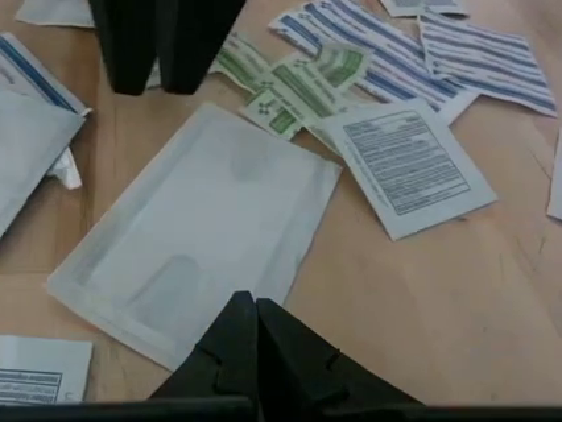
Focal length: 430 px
Would the blue-striped white packet at pixel (482, 58) take up more of the picture if it were relocated to the plain white packet at pixel (203, 235)'s position? Yes.
Using a depth slice that isolates whichever of the plain white packet at pixel (203, 235) and the blue-striped white packet at pixel (482, 58) is nearer, would the slice exclude the blue-striped white packet at pixel (482, 58)? Yes.
Gripper yanks the blue-striped white packet at pixel (482, 58) sideways, camera view: which way does it go, right or left? Left.
Suppose someone rolled the blue-striped white packet at pixel (482, 58) directly at the plain white packet at pixel (203, 235). Would it head toward the left or right of the photo? Left.
